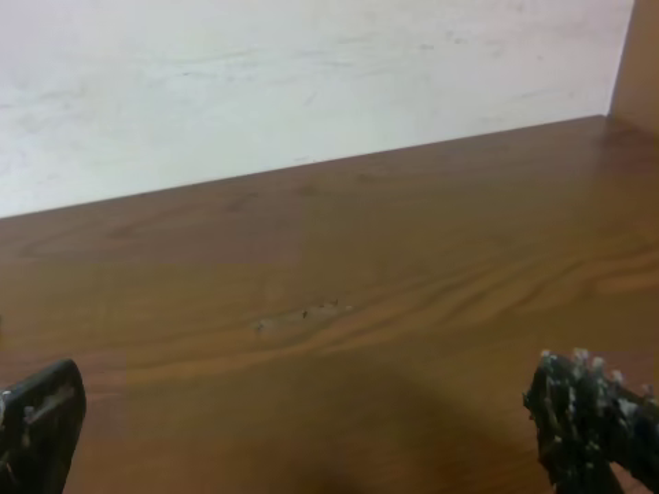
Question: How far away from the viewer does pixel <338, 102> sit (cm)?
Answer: Around 56.8 centimeters.

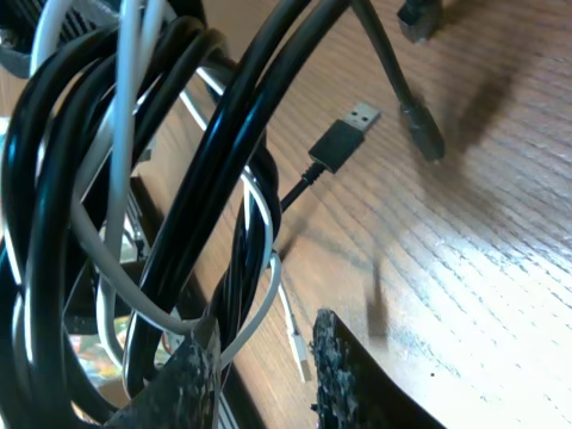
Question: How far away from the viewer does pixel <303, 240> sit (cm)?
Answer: Around 24.9 centimeters.

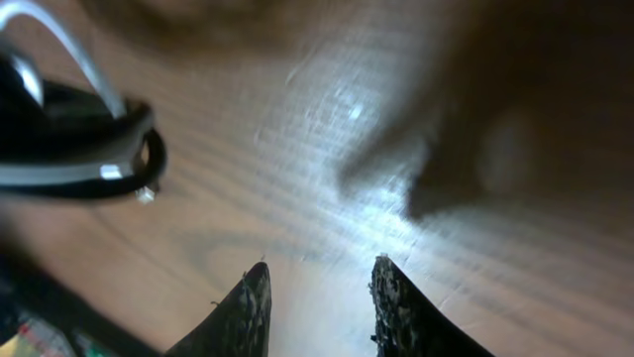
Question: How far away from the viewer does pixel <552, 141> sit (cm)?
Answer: Around 7.7 centimeters.

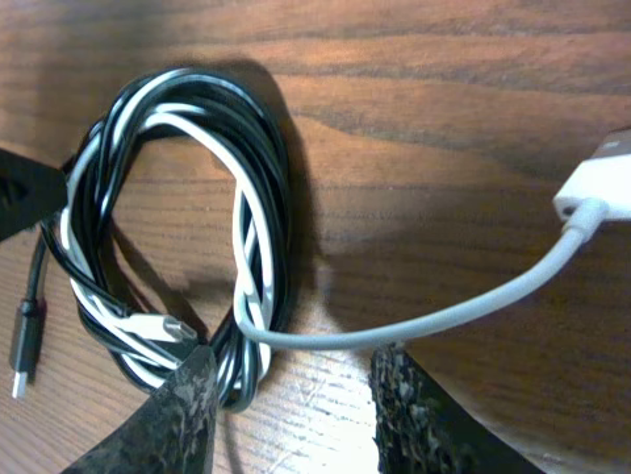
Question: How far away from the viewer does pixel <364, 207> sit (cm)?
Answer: Around 12.3 centimeters.

